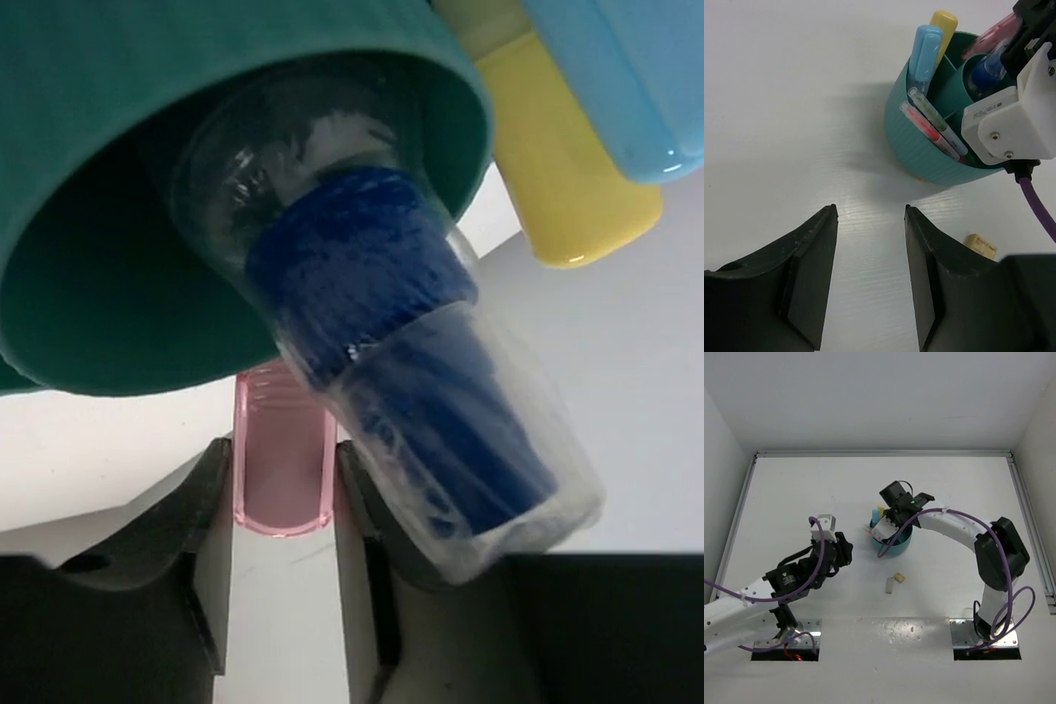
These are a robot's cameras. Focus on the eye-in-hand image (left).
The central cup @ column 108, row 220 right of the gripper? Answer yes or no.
no
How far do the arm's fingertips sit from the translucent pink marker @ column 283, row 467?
2.0 centimetres
